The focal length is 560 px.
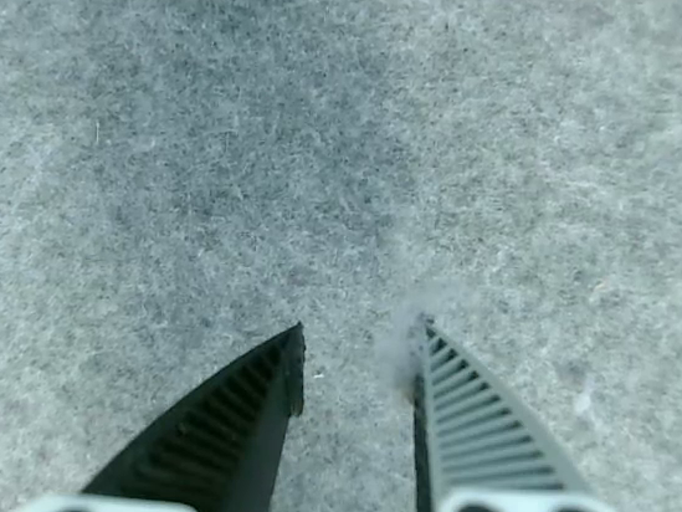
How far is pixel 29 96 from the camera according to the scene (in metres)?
0.17

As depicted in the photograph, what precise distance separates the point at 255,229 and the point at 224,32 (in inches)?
2.33

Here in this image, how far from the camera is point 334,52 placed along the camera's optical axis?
165 millimetres

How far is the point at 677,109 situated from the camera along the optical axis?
0.524 ft

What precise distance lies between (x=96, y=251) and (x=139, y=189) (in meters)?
0.02

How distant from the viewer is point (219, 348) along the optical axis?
167mm

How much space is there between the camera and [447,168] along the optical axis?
0.16 m

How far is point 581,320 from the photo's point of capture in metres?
0.16

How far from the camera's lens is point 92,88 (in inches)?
6.66

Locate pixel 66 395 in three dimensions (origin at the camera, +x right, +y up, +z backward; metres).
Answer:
(-0.084, -0.043, -0.170)

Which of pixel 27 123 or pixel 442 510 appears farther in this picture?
pixel 27 123

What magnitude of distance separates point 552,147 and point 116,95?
0.13 m

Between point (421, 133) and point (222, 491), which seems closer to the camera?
point (222, 491)

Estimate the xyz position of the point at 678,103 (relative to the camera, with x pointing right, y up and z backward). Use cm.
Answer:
(9.3, 4.2, -16.0)

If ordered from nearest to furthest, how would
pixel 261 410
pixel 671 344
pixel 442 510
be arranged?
pixel 442 510 < pixel 261 410 < pixel 671 344

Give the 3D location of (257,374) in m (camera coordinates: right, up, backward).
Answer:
(-0.018, -0.025, -0.118)

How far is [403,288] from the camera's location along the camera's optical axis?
0.16m

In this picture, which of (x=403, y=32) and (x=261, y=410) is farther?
(x=403, y=32)

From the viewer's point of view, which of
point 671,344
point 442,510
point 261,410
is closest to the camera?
point 442,510

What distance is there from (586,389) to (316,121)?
10.8 centimetres

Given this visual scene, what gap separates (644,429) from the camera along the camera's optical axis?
0.523 feet

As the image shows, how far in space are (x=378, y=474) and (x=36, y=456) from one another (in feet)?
0.34

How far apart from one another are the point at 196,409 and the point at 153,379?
0.236 feet
